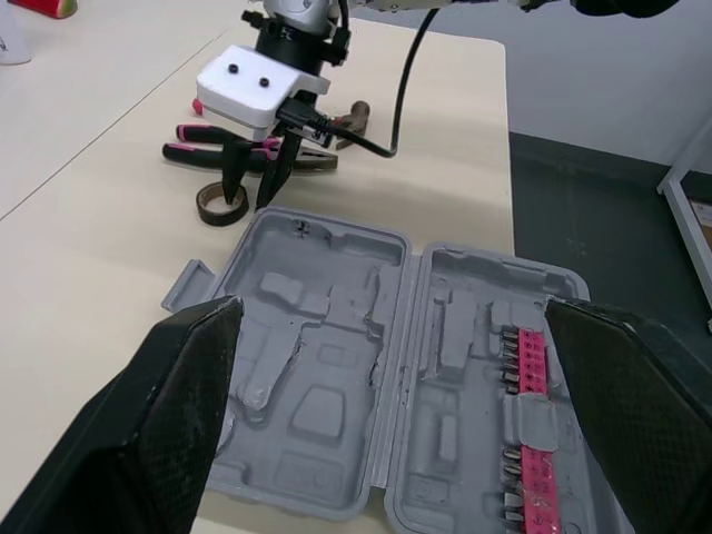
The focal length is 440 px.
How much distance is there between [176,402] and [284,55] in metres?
0.27

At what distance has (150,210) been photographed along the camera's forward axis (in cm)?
34.4

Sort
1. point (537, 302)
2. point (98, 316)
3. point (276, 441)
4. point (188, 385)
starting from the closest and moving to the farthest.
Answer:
point (188, 385), point (276, 441), point (98, 316), point (537, 302)

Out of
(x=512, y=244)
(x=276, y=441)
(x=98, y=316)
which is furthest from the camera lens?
(x=512, y=244)

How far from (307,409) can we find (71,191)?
27.2cm

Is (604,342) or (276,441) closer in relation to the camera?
(604,342)

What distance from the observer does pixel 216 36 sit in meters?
0.57

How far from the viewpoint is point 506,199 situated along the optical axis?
0.40m

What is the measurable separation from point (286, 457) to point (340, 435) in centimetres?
3.1

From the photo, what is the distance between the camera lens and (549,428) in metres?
0.24

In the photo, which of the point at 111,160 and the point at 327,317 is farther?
the point at 111,160

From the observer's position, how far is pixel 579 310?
0.290 ft

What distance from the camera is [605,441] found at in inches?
3.08

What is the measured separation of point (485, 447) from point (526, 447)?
22 mm

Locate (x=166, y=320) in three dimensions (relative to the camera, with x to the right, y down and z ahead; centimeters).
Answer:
(-3.5, 0.9, 7.7)

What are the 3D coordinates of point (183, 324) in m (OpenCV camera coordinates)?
(-0.030, 0.009, 0.075)

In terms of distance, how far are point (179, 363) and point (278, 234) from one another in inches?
10.66

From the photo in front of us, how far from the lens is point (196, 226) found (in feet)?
1.11

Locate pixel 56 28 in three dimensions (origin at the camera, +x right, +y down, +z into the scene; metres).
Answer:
(-0.387, -0.306, 0.547)

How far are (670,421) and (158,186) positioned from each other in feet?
1.25

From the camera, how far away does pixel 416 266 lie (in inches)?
12.05

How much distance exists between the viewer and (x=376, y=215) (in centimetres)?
36.5

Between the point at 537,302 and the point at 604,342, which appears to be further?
the point at 537,302
